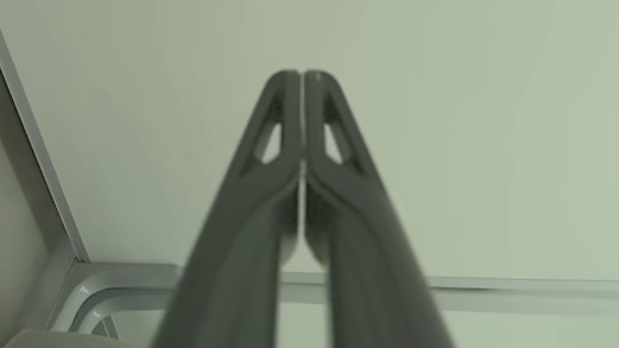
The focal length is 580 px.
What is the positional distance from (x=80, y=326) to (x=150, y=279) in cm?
13.1

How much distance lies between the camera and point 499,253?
0.828 metres

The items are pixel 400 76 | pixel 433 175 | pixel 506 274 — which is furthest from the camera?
pixel 506 274

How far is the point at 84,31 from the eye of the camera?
25.29 inches

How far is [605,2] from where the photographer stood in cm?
56.2

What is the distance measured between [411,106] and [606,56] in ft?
0.687

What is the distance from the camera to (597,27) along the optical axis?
1.908 feet

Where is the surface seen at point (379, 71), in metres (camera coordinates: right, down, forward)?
(0.081, -0.115, 0.653)

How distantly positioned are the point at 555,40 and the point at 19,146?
729 mm

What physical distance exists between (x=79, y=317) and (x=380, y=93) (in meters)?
0.612

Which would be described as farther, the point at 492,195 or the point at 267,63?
the point at 492,195

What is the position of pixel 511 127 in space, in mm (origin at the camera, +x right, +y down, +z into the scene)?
(233, -54, 680)

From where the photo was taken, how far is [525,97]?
650mm

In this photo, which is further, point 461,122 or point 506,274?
point 506,274

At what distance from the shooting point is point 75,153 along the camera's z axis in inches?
30.35

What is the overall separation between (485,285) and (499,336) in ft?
0.310

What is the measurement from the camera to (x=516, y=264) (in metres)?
0.840

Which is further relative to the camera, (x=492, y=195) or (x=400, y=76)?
(x=492, y=195)

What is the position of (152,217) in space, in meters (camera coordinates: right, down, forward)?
(-0.220, 0.061, 0.843)

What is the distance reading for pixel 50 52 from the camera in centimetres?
66.6

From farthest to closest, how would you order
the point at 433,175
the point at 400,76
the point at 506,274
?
the point at 506,274, the point at 433,175, the point at 400,76

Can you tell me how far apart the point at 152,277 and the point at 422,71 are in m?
0.536

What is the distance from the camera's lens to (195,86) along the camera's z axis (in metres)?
0.685
